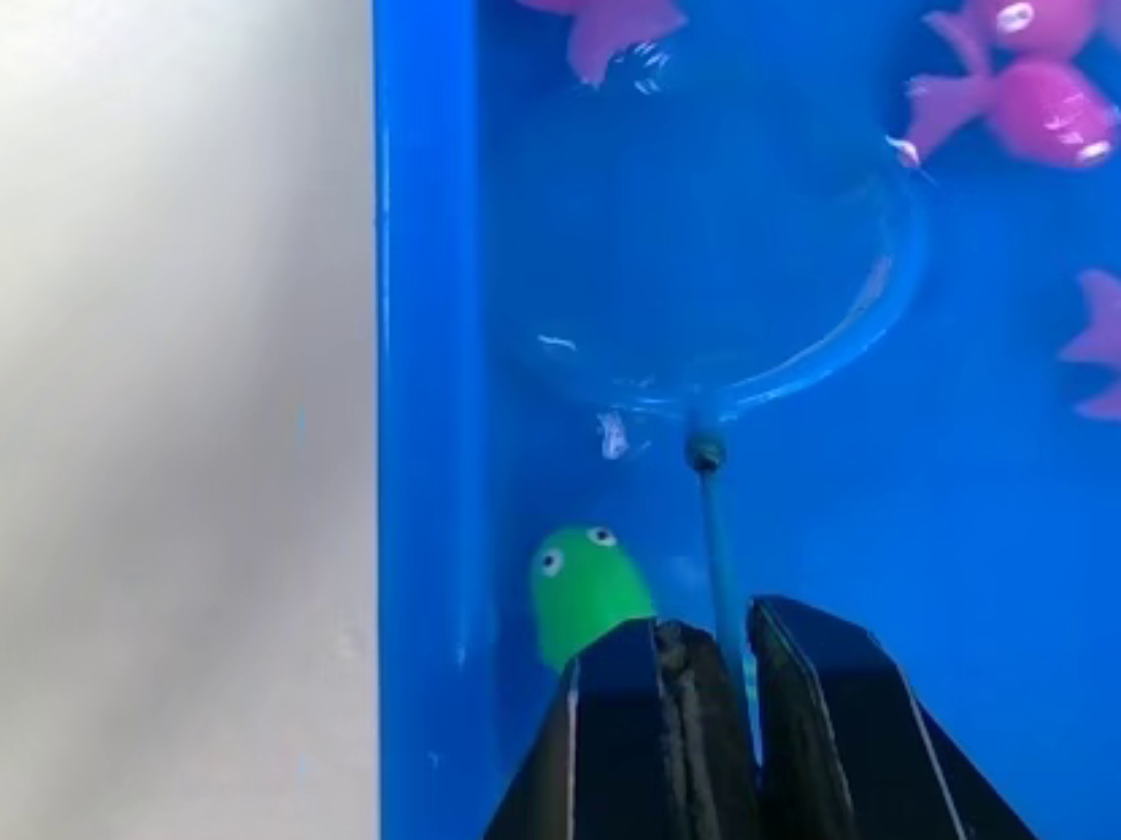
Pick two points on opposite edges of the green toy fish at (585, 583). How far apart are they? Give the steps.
Real size ≈ 1.4 cm
Edges: (536, 613), (629, 559)
Size in the image = √((629 − 536)² + (613 − 559)²) = 108 px
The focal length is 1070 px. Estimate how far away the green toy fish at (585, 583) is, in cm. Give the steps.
Depth = focal length × real size / size in the image = 1070 × 1.4 / 108 = 13.9 cm
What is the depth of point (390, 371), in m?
0.117
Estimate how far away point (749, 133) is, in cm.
16.6
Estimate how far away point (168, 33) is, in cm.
18.4
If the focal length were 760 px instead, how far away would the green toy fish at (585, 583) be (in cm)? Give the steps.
Depth = focal length × real size / size in the image = 760 × 1.4 / 108 = 9.9 cm
